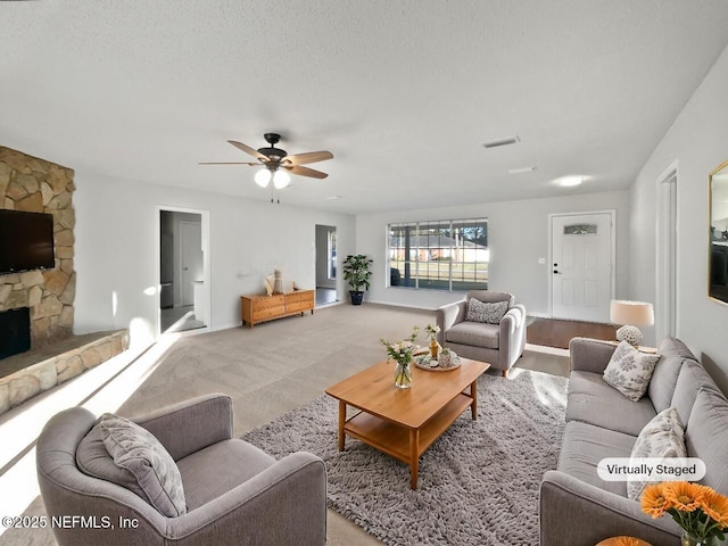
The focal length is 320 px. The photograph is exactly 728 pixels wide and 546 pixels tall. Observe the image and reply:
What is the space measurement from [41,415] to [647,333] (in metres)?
6.32

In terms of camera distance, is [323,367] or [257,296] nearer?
[323,367]

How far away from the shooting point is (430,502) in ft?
5.74

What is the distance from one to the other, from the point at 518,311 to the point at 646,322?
1303 millimetres

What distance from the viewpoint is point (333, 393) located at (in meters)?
2.21

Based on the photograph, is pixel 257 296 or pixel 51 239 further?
pixel 257 296

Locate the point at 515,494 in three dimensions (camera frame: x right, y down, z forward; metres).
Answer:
(0.84, 1.23, 1.79)

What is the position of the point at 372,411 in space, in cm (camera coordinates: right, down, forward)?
(5, 87, 203)

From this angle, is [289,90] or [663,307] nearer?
[289,90]

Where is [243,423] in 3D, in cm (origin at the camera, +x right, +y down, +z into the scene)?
(-95, 120, 257)

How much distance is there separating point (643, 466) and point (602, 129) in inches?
107

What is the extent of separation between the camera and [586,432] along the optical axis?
68.0 inches

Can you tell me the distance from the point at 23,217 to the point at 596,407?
537 centimetres

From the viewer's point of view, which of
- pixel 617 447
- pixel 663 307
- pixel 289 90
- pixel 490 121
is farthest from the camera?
pixel 663 307

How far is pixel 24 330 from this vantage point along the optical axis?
3.48m

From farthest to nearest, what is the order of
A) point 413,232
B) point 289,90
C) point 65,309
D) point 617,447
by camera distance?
point 413,232
point 65,309
point 289,90
point 617,447

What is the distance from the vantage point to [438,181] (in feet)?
15.7

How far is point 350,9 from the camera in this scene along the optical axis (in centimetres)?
143

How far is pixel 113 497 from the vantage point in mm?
891

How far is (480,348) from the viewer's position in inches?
143

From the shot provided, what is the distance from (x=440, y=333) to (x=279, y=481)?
311 cm

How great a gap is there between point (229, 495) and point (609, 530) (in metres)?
1.25

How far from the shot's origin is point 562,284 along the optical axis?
619 centimetres
